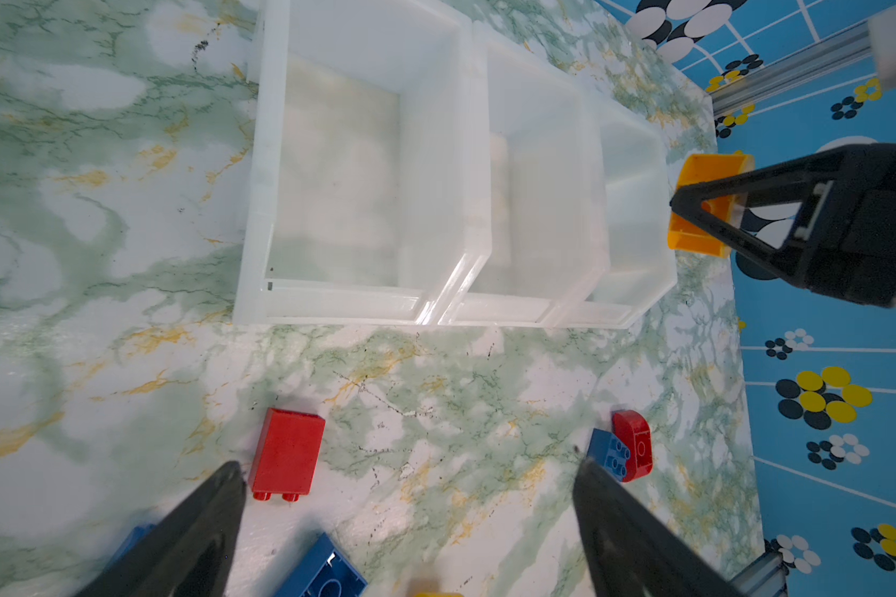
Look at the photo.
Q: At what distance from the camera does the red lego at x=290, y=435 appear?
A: approx. 0.203 m
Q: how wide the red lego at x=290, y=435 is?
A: approx. 0.034 m
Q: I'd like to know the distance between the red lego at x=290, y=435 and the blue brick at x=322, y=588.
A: approx. 0.084 m
